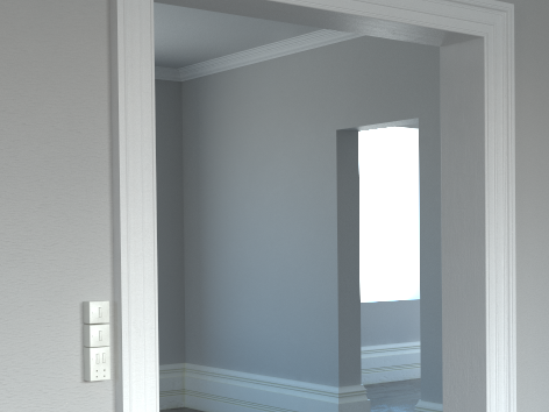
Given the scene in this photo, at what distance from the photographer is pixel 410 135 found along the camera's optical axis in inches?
403

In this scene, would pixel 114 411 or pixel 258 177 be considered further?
pixel 258 177

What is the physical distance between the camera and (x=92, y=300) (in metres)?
2.84

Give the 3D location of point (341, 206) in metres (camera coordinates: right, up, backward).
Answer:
(0.45, -0.01, -6.92)

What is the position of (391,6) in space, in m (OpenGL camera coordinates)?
(0.40, 0.67, -3.52)

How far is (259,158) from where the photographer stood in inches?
300

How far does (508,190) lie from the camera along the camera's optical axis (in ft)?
12.6

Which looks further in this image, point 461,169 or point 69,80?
point 461,169

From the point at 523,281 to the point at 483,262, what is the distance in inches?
9.5

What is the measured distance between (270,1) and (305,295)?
13.5ft

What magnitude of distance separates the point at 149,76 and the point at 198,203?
535 centimetres

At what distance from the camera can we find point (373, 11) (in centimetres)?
348

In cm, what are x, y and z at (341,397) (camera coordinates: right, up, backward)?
(45, -128, -684)

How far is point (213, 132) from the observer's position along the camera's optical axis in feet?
26.7

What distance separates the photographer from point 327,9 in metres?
3.37

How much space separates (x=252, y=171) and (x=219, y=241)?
0.69 m

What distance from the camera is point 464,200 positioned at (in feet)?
12.7

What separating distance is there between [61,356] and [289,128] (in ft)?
15.4

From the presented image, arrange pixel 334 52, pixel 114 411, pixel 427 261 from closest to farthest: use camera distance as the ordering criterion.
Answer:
pixel 114 411 < pixel 427 261 < pixel 334 52

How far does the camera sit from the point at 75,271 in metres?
2.82

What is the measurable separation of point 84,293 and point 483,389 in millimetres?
1656

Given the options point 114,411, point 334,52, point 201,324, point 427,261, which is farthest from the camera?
point 201,324
